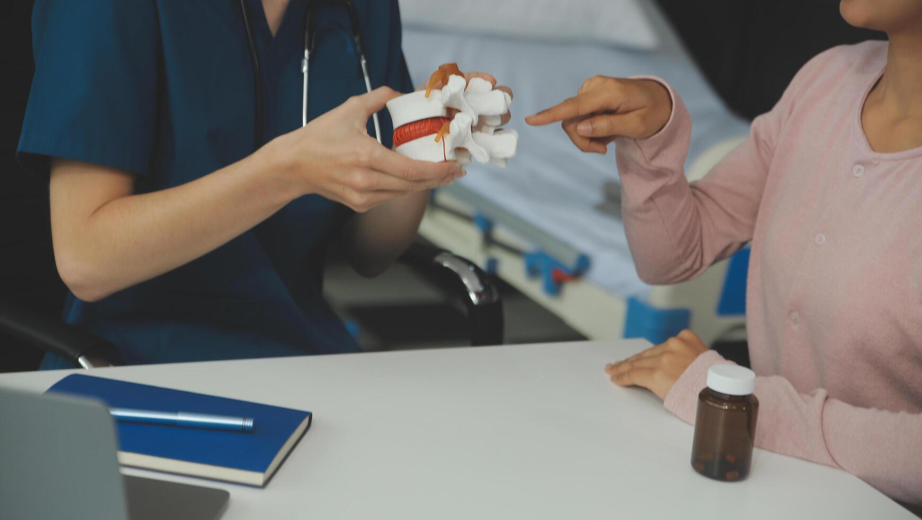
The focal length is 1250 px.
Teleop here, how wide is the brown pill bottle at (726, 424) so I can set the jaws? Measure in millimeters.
47 millimeters.
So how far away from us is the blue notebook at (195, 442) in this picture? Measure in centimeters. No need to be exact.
98 centimeters.
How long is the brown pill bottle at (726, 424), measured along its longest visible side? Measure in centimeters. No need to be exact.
9 centimeters.
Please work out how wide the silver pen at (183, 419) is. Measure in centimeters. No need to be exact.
1 centimeter.
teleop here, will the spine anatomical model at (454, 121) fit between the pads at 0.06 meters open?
No.
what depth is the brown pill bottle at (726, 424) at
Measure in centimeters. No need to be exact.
98 centimeters.
